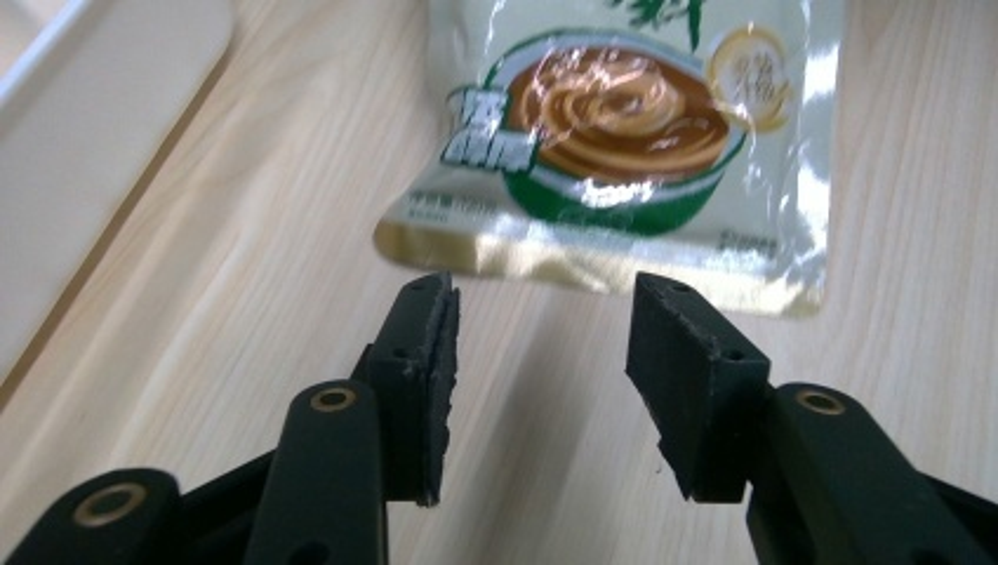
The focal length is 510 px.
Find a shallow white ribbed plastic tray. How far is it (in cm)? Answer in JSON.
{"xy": [109, 62], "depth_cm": 12.5}
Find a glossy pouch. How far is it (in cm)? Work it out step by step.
Pixel: (631, 161)
Edge pixels: (453, 133), (826, 159)
Apparent size = sqrt((826 - 453)^2 + (159 - 133)^2) = 374 px
Real size ≈ 11.1 cm
Distance from the camera = focal length * real size / apparent size = 510 * 11.1 / 374 = 15.1 cm
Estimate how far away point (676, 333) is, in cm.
8.1
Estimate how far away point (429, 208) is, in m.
0.139
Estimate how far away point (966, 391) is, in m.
0.132
